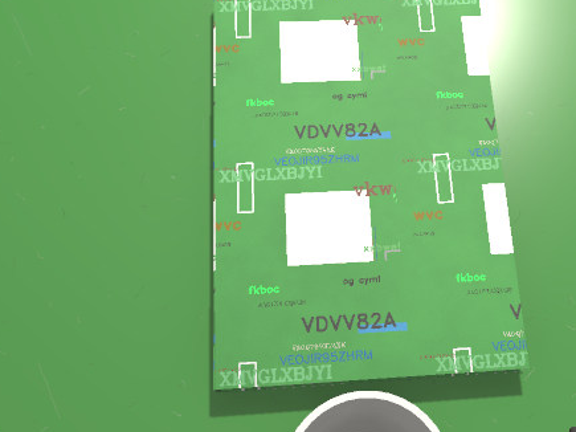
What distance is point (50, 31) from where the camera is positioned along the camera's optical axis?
482mm

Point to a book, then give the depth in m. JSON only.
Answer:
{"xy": [358, 191], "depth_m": 0.418}

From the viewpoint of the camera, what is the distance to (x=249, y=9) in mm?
462

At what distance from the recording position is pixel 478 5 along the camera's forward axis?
17.86 inches

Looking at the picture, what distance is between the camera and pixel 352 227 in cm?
41.1

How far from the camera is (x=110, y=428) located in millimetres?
400

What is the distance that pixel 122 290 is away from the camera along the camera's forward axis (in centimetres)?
42.4

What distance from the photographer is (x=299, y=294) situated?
1.316 feet

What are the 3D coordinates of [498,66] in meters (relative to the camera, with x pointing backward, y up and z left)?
(-0.454, 0.095, -0.134)

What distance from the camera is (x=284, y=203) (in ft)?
1.375
